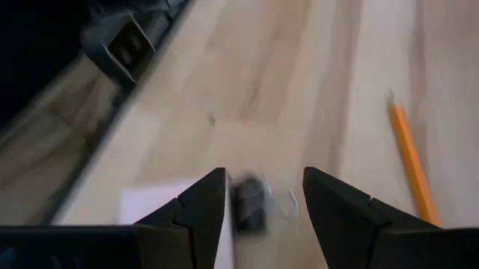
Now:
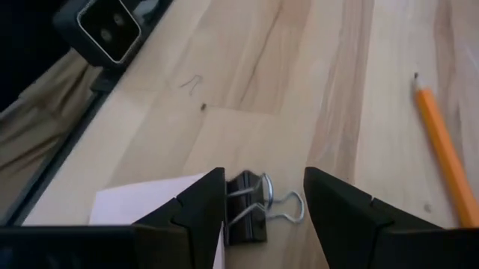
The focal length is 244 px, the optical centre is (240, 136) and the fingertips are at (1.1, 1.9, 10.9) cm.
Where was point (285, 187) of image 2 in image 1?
[282, 188]
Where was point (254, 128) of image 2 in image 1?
[255, 137]
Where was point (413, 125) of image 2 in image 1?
[387, 134]
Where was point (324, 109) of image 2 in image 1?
[315, 121]
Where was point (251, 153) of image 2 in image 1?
[253, 158]
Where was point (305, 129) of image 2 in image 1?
[299, 138]
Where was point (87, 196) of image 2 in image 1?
[115, 197]
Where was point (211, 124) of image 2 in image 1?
[220, 134]
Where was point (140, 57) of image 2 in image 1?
[153, 74]
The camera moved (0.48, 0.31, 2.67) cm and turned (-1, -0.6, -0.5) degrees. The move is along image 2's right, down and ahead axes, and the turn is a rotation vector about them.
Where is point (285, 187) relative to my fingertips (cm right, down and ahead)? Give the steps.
Match in image 1: (282, 188)
Lens distortion: small
Without the rotation = (282, 188) rotated by (1, 0.6, 0.5) degrees = (284, 184)
Disparity in y = 184 - 187 = -3 px, too small to triangulate
Estimated depth ≈ 12.6 cm
Right of the camera = (x - centre x) × depth / focal length = (285 - 240) × 12.6 / 244 = 2.3 cm
Down from the camera = (y - centre y) × depth / focal length = (187 - 136) × 12.6 / 244 = 2.6 cm
Offset = (right, down, depth) - fingertips = (2.3, 2.6, 12.6) - (1.1, 1.9, 10.9) = (1.2, 0.7, 1.7) cm
Would closing now pinch that exact spot? maybe
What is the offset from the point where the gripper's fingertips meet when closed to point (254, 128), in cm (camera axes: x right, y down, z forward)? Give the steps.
Match in image 1: (255, 137)
Lens distortion: small
Without the rotation = (255, 137) rotated by (1, 0.6, 0.5) degrees = (258, 133)
Disparity in y = 133 - 128 = 5 px, too small to triangulate
Estimated depth ≈ 14.7 cm
Right of the camera = (x - centre x) × depth / focal length = (254 - 240) × 14.7 / 244 = 0.8 cm
Down from the camera = (y - centre y) × depth / focal length = (128 - 136) × 14.7 / 244 = -0.5 cm
Offset = (right, down, depth) - fingertips = (0.8, -0.5, 14.7) - (1.1, 1.9, 10.9) = (-0.3, -2.4, 3.8) cm
Would closing now pinch that exact spot? no
